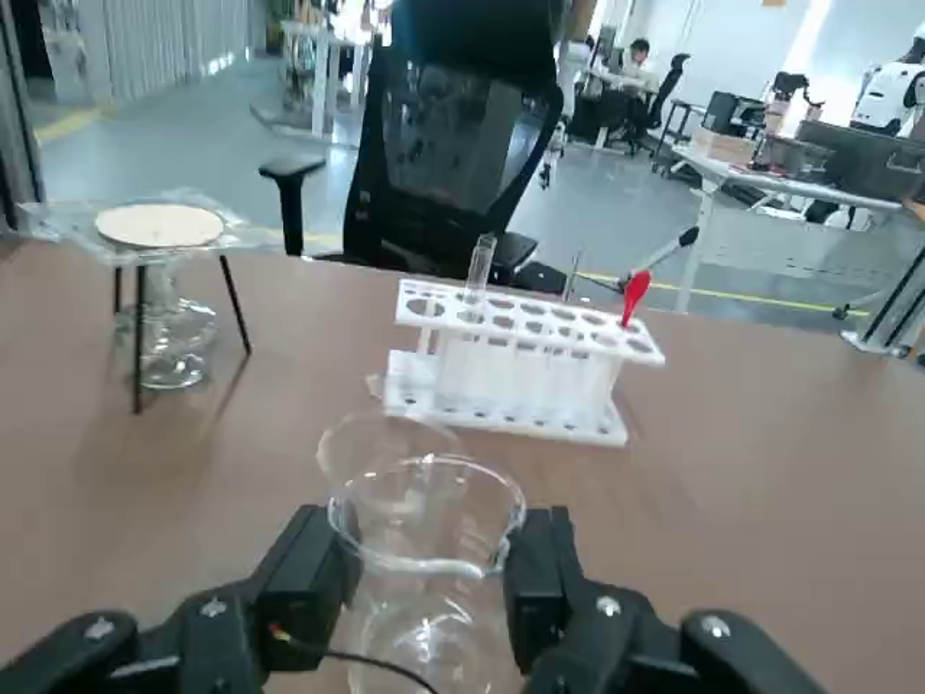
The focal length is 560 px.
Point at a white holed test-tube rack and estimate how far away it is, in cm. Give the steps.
Position in the image: (502, 362)
Opposite edges: (515, 433), (535, 300)
Span in the image = sqrt((535 - 515)^2 + (433 - 300)^2) = 134 px
Physical span: about 11.8 cm
Distance = focal length * physical span / span in the image = 560 * 11.8 / 134 = 49.3 cm
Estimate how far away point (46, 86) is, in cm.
412.5
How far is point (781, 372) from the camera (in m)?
0.71
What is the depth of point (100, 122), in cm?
376.4
